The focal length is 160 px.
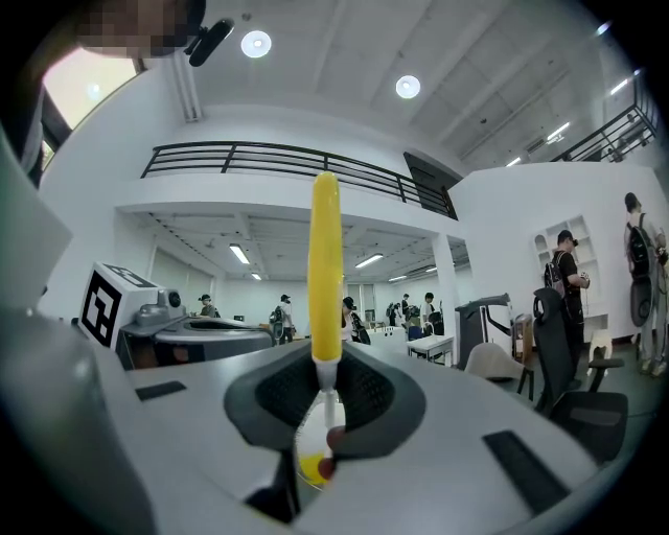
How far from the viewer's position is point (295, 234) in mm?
3021

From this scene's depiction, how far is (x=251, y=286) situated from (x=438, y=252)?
6.276m

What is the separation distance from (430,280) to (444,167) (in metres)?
4.254

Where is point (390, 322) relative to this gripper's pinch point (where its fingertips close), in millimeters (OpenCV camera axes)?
(2233, 2238, 5629)

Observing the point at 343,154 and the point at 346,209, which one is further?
the point at 343,154

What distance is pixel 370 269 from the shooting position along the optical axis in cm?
579.4

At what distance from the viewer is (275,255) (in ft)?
13.167

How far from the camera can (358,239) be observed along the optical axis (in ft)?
11.352

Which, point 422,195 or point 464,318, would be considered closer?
point 464,318

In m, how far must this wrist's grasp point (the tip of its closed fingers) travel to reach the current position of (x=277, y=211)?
2.040

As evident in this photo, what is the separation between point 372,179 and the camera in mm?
2698

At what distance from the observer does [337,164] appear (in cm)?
244.7

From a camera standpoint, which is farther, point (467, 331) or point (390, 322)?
point (390, 322)

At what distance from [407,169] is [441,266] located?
2.514 meters

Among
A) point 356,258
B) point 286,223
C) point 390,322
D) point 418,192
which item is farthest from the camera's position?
point 390,322

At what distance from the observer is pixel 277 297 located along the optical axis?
608.5 centimetres

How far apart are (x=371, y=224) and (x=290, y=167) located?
154.9 cm

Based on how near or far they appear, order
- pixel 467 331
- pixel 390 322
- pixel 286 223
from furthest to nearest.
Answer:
pixel 390 322 → pixel 286 223 → pixel 467 331

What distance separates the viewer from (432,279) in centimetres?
582.8

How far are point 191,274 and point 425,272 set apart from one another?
26.668 feet

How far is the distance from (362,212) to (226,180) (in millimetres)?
1847

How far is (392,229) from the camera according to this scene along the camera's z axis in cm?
245.9

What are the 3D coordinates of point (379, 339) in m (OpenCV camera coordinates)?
(1.415, 2.291, 4.411)

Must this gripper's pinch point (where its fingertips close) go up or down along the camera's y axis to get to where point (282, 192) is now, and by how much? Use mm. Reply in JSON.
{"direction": "up", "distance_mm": 940}

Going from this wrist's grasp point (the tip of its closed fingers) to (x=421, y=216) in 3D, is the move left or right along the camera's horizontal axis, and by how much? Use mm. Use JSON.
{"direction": "right", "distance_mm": 1581}

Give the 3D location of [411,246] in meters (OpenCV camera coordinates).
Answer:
(2.052, -0.467, 3.882)

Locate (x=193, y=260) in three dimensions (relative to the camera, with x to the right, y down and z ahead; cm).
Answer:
(-408.8, -9.0, 372.8)
